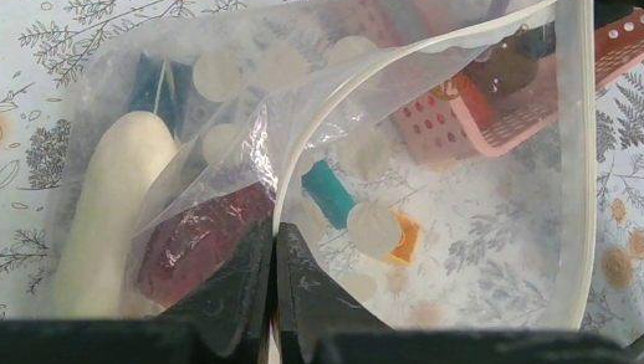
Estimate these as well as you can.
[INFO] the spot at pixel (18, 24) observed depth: 32.0 cm
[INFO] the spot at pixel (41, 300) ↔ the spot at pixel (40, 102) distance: 12.1 cm
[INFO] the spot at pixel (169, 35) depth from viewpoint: 33.0 cm
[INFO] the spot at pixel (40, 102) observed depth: 31.9 cm
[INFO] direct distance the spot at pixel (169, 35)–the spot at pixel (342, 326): 29.2 cm
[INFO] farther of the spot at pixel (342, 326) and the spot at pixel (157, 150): the spot at pixel (157, 150)
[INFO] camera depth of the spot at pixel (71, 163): 32.0 cm
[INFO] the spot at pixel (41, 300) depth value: 29.7 cm
